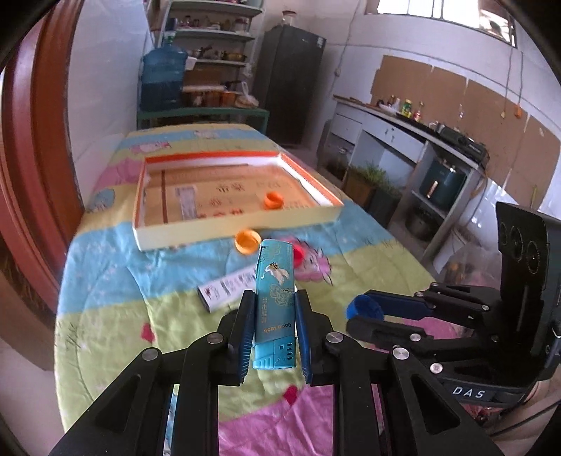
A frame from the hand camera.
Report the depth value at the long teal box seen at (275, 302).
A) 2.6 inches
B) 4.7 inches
B
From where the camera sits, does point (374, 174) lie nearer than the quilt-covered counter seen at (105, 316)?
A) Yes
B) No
B
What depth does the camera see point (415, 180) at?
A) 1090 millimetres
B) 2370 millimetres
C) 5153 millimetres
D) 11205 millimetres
A
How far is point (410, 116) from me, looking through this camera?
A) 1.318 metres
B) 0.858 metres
A
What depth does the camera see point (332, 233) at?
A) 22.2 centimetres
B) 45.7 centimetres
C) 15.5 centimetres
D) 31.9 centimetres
D
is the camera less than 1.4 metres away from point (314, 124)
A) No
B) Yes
A
